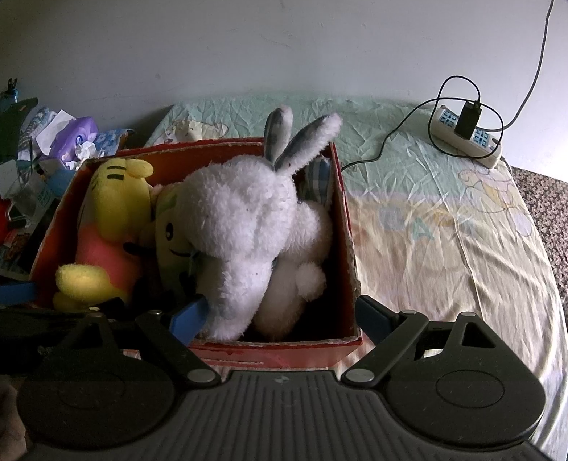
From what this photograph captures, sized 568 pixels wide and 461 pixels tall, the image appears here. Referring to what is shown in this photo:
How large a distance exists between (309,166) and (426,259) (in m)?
0.197

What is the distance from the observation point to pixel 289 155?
14.8 centimetres

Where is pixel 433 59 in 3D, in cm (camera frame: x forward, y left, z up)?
(41.9, -31.3, 35.8)

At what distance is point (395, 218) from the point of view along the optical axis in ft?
1.128

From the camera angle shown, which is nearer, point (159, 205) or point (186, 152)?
point (159, 205)

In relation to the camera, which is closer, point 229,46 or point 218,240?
point 218,240

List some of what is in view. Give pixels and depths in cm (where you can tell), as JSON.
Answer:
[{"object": "green plush", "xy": [170, 227], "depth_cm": 19.3}, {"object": "pale bed sheet", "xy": [427, 231], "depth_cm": 33.1}, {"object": "white rabbit", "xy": [239, 220], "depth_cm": 13.5}, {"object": "power strip", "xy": [483, 149]}, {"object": "red cardboard box", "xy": [268, 352], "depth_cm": 15.2}]

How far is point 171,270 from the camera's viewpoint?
0.628 ft

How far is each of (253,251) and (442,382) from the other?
11.4 centimetres

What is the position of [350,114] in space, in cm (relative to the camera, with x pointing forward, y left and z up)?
(49.3, -13.3, 23.1)

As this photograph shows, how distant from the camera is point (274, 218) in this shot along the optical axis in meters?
0.144

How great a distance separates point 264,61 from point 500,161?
0.529 m

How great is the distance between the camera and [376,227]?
13.24 inches

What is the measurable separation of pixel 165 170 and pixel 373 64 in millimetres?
457

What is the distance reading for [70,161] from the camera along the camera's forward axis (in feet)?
1.415

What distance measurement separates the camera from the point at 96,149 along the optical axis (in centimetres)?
46.8

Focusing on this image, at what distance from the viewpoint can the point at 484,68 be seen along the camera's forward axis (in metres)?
0.397

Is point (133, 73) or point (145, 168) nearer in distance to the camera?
point (145, 168)
